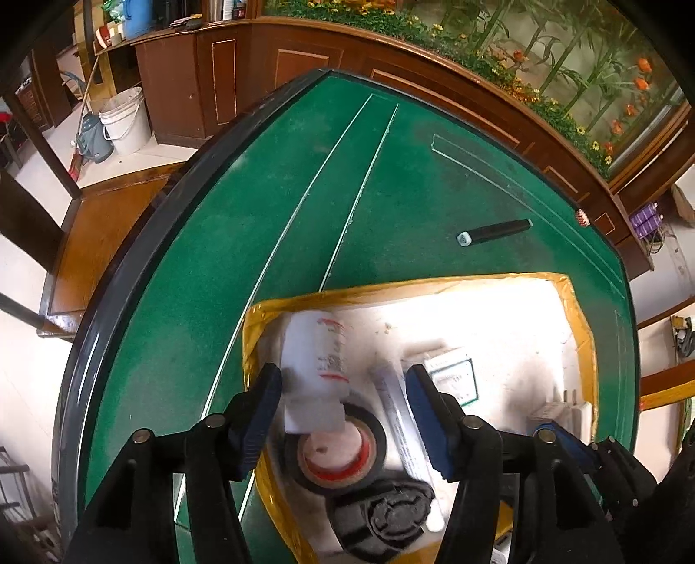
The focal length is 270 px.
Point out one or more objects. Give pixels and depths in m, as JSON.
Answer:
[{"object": "white bottle", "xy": [315, 360], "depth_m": 0.122}, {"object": "black marker", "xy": [495, 232], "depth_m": 0.250}, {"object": "black tape roll", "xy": [339, 456], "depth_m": 0.146}]

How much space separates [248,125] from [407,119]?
22.8 centimetres

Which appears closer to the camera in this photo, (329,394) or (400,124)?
(329,394)

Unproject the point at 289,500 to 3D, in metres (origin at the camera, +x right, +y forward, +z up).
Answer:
(-0.031, 0.120, -0.118)

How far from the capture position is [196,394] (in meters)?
0.152

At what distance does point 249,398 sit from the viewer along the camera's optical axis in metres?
0.086

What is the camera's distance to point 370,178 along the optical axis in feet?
0.826

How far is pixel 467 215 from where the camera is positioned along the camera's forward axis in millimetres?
266

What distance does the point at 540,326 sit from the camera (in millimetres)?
210

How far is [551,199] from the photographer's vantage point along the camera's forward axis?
358mm

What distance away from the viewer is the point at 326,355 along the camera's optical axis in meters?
0.124

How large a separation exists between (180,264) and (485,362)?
0.838 feet

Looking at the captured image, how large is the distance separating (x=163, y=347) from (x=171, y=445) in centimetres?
11.8

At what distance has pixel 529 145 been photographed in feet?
2.602

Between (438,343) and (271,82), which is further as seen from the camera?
(271,82)

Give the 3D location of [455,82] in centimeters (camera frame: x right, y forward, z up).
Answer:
(42.2, 69.5, 81.8)

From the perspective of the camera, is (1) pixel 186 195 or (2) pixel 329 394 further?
(1) pixel 186 195

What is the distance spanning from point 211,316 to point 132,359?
0.242 ft
